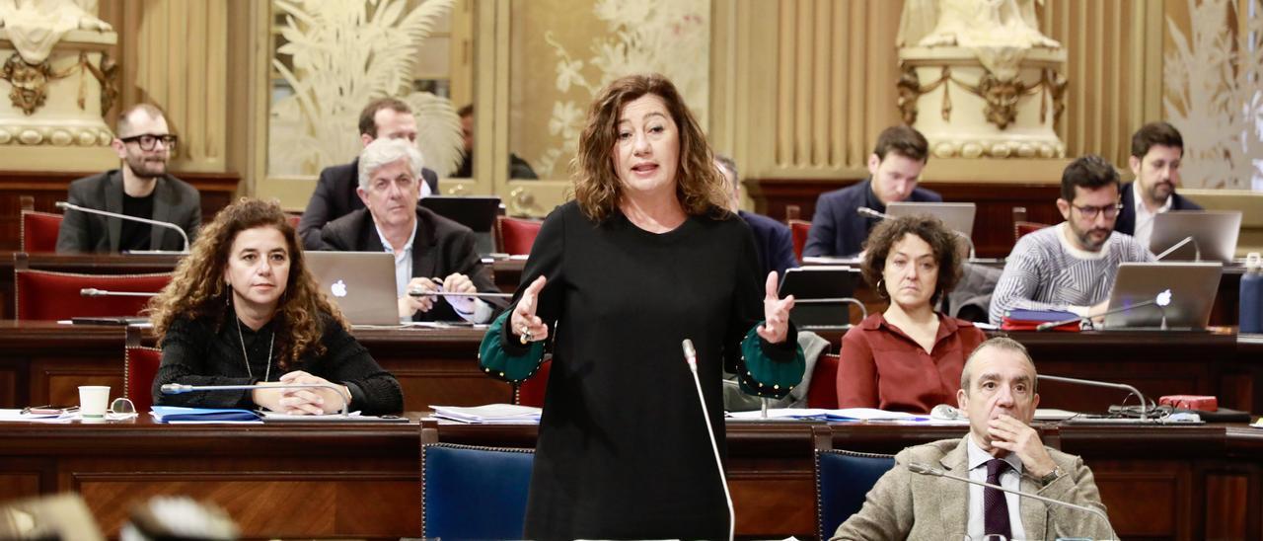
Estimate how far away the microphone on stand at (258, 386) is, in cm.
719.3
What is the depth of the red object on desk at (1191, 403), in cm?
787.5
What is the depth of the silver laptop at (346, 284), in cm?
983.6
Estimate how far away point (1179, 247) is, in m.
13.96
